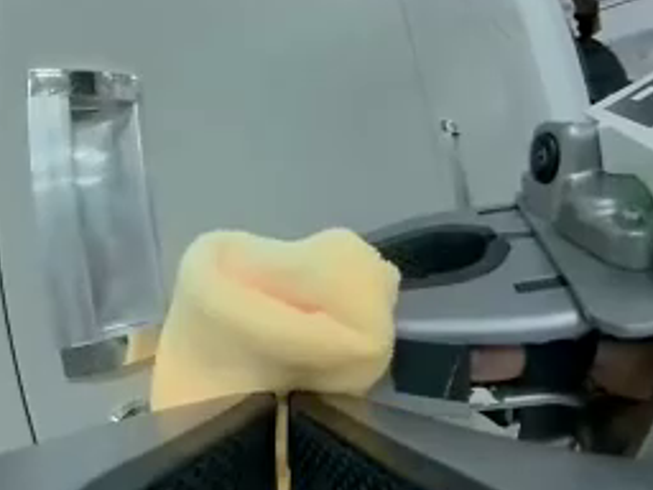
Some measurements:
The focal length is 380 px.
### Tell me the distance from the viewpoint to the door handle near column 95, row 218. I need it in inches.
Its depth is about 5.1 in.

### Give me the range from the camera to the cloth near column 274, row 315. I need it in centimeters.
8.0 cm.

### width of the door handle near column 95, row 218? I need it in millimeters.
42 mm wide.

